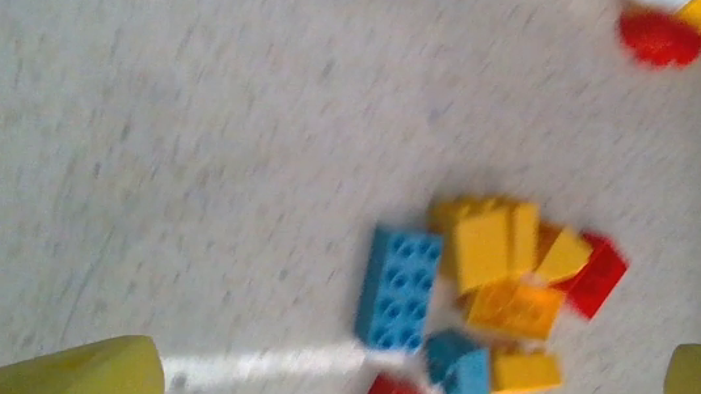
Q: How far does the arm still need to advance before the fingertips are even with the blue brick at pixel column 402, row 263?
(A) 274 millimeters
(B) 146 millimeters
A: (B)
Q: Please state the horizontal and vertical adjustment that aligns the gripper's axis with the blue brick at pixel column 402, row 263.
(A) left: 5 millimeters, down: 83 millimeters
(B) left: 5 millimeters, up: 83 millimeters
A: (A)
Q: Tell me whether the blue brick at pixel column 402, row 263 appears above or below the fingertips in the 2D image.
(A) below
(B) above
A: (B)
